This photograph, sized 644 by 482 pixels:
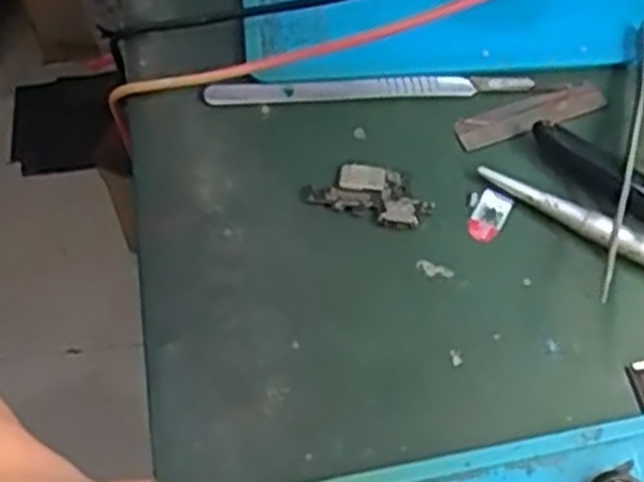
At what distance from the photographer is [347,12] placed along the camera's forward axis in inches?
13.00

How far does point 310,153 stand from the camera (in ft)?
1.032

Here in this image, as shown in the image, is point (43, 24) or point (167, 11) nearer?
point (167, 11)

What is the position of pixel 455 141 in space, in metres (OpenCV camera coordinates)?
(0.047, -0.035, 0.319)

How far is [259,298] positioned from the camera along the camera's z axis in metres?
0.287

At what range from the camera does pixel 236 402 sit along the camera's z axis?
0.270m

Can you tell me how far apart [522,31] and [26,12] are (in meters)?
1.011

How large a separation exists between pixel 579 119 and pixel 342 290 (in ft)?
0.357

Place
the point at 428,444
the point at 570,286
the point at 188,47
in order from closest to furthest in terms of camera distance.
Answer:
the point at 428,444
the point at 570,286
the point at 188,47

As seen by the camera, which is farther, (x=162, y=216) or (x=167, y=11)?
(x=167, y=11)

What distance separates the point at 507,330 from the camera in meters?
0.284

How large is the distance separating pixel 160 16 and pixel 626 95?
0.568 feet

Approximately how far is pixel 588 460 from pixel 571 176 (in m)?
0.099

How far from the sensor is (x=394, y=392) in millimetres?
273

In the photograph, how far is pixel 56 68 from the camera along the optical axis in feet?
4.162

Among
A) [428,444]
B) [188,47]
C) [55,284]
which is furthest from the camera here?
[55,284]

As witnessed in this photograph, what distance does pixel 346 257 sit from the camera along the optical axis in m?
0.297

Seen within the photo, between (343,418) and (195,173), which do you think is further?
(195,173)

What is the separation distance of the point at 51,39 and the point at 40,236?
279 mm

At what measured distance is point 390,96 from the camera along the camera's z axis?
33.1cm

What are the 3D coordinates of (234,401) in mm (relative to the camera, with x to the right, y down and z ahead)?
(-26, 48, 270)

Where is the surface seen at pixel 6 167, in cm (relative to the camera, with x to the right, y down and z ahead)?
(-41.7, -9.8, 120.0)

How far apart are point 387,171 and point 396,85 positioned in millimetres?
39
